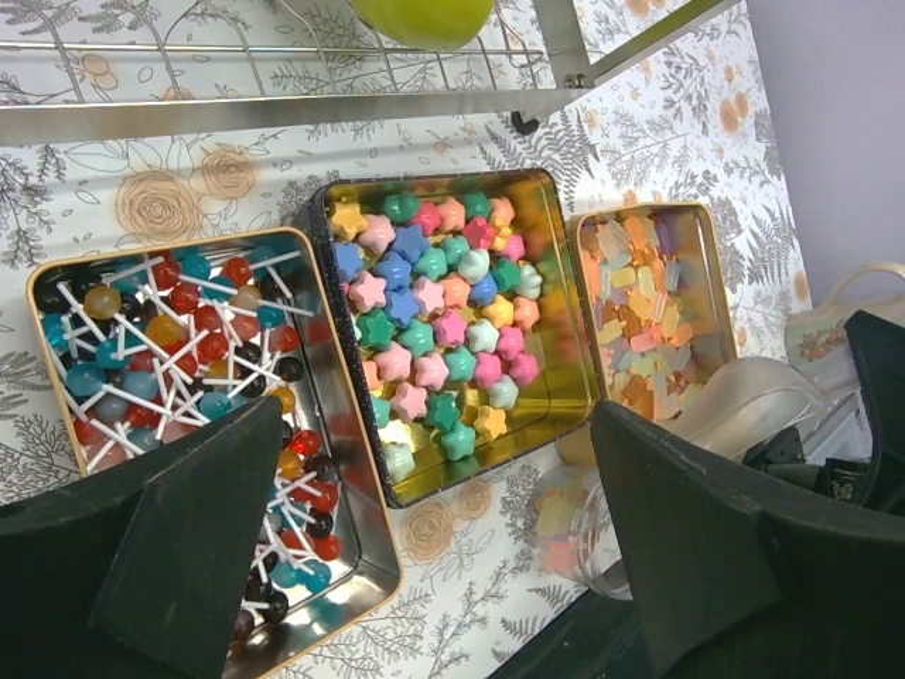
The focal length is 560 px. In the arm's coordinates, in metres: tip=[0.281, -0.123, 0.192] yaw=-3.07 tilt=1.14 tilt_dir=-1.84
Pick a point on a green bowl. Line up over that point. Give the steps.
Green bowl: at (426, 24)
Spot straight below the gripper: (240, 418)
Gap right in the picture ~ 0.050 m
Gap up in the picture ~ 0.192 m
Picture right, in the arm's axes = (cos(yaw), sin(yaw)) = (cos(-3.07), sin(-3.07)) = (-0.997, -0.072)
Picture up, in the arm's axes = (-sin(yaw), cos(yaw)) = (0.072, -0.997)
Move = gap right * picture right + gap up * picture up = 0.050 * (-0.997, -0.072) + 0.192 * (0.072, -0.997) = (-0.036, -0.195) m
New position = tip + move = (0.281, -0.123) + (-0.036, -0.195) = (0.245, -0.318) m
Length of the move = sqrt((-0.036)**2 + (-0.195)**2) = 0.198 m
Lined up already (within 0.02 m)? 0.198 >= 0.02, so no
